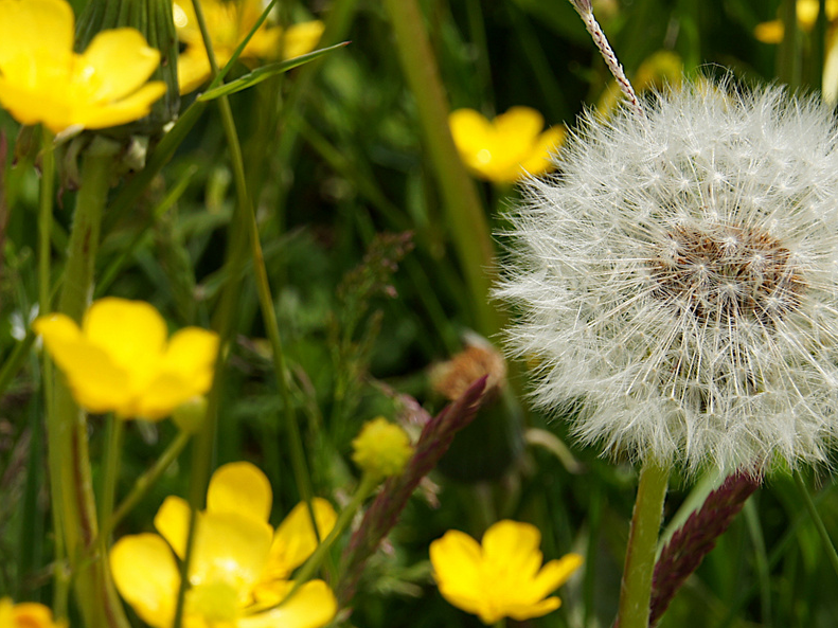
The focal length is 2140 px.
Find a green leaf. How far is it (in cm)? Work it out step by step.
Pixel: (268, 72)
Endpoints: (201, 96), (349, 41)
Apparent span = √((349 − 201)² + (96 − 41)²) = 158 px
Real span ≈ 1.7 cm
Depth = focal length × real span / apparent span = 2140 × 1.7 / 158 = 23.0 cm
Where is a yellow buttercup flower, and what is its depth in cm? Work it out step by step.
Pixel: (230, 572)
Endpoints: (111, 545), (335, 598)
Apparent span = √((335 − 111)² + (598 − 545)²) = 230 px
Real span ≈ 2.4 cm
Depth = focal length × real span / apparent span = 2140 × 2.4 / 230 = 22.3 cm
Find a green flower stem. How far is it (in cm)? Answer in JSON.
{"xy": [77, 468], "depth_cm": 24.6}
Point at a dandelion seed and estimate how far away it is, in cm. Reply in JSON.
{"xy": [726, 282], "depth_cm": 24.3}
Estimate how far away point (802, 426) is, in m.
0.23
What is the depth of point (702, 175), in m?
0.25
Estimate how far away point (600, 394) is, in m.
0.24
